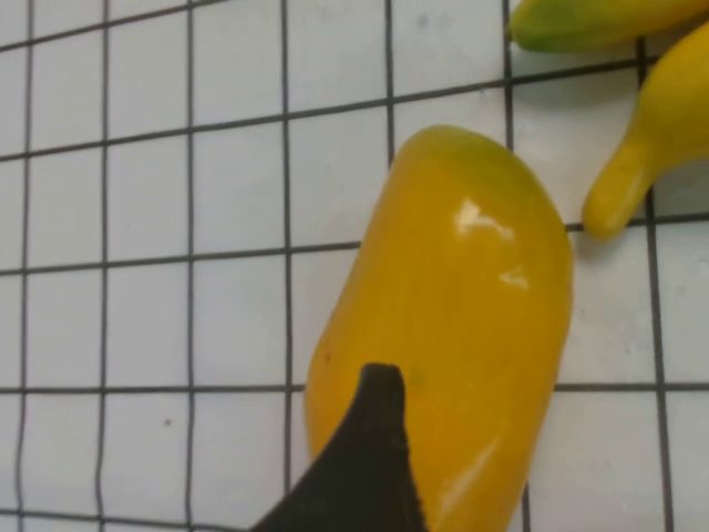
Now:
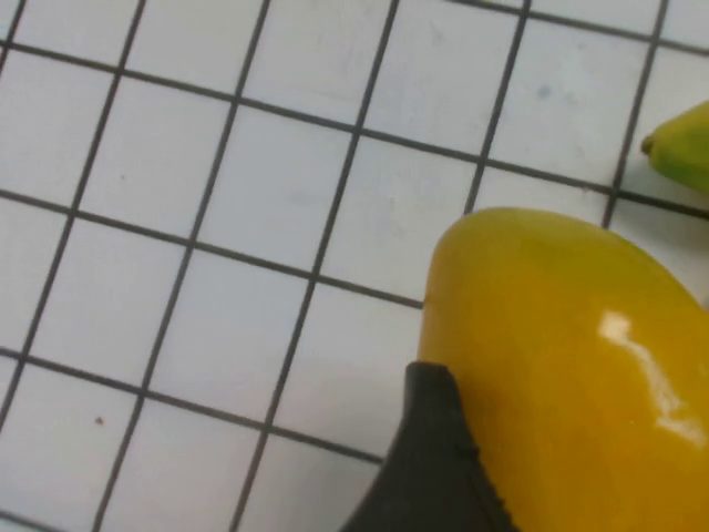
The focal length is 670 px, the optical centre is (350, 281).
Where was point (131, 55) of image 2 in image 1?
[106, 129]
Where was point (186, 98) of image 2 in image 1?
[153, 145]
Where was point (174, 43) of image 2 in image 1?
[132, 106]
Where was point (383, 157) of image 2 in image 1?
[311, 131]
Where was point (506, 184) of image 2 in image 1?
[416, 112]
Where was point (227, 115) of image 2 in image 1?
[187, 146]
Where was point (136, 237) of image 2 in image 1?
[153, 268]
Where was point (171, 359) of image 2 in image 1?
[203, 354]
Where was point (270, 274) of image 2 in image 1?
[255, 260]
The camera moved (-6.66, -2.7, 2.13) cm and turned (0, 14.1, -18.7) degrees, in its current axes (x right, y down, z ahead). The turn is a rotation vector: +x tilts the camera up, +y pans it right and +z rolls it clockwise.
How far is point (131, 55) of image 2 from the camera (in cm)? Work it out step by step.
In image 1: (106, 129)
Lens distortion: small
With the camera's turn undone = (106, 129) rotated by (0, -14.1, 18.7) degrees = (-27, 3)
Shift in x = -27 - 131 = -158 px
Pixels from centre = -27 - 350 = -377 px
Depth = (focal length × move right - pixels from centre × move ahead) / shift = (670 × (-6.66) - (-377) × 2.13) / (-158) = (-4462.2 - (-803.01)) / (-158) = -3659.19 / (-158) = 23.2 cm
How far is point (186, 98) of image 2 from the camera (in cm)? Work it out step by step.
In image 1: (153, 145)
Lens distortion: small
With the camera's turn undone = (153, 145) rotated by (0, -14.1, 18.7) degrees = (22, 41)
Shift in x = 22 - 186 = -164 px
Pixels from centre = 22 - 350 = -328 px
Depth = (focal length × move right - pixels from centre × move ahead) / shift = (670 × (-6.66) - (-328) × 2.13) / (-164) = (-4462.2 - (-698.64)) / (-164) = -3763.56 / (-164) = 22.9 cm
